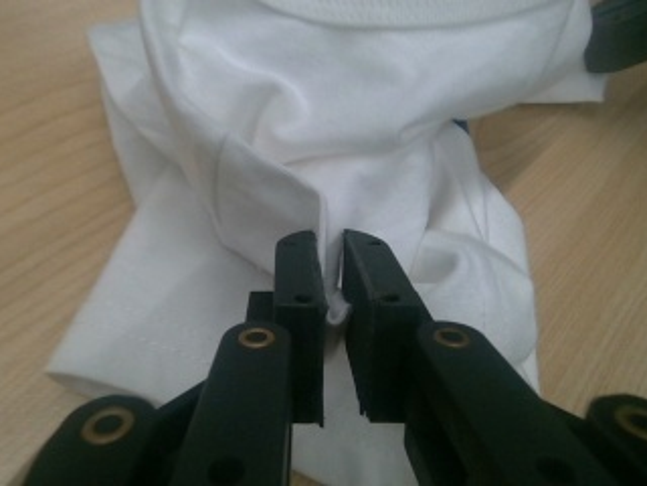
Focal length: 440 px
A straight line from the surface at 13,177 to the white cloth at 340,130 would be 112 mm long.
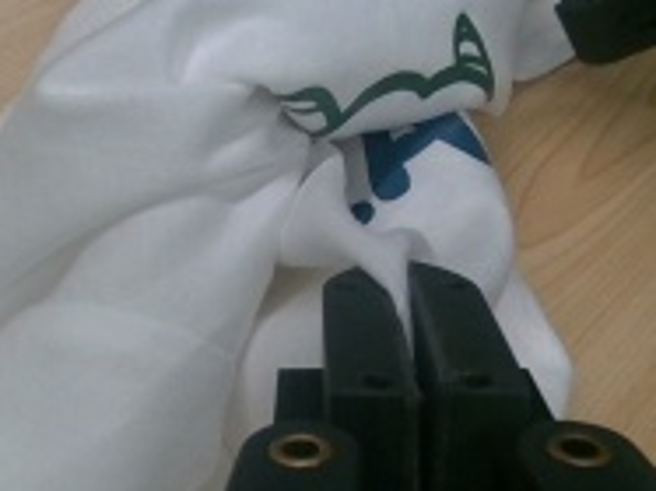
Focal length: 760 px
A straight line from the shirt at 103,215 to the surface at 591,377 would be 127 mm long.
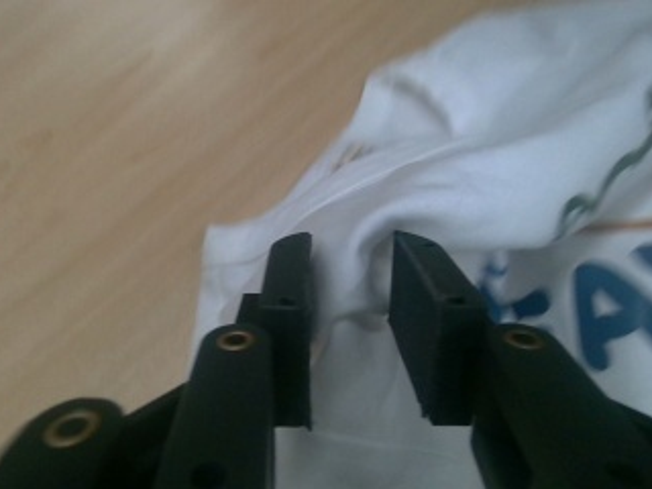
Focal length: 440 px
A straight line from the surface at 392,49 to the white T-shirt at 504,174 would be 139 mm long.
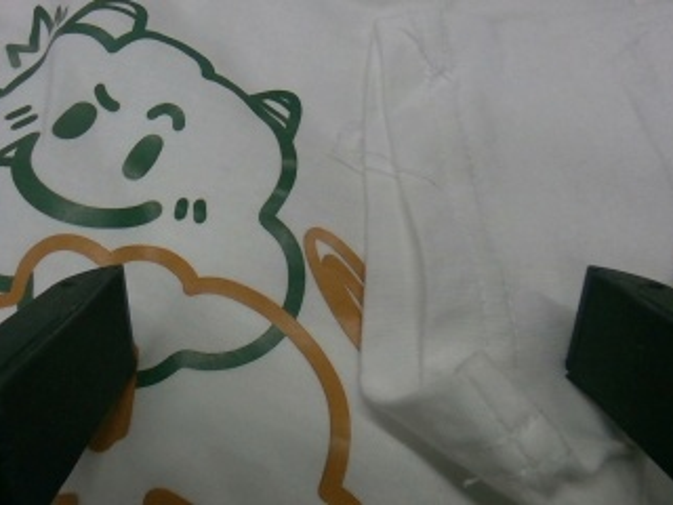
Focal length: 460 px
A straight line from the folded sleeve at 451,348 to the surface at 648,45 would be 124 mm long.
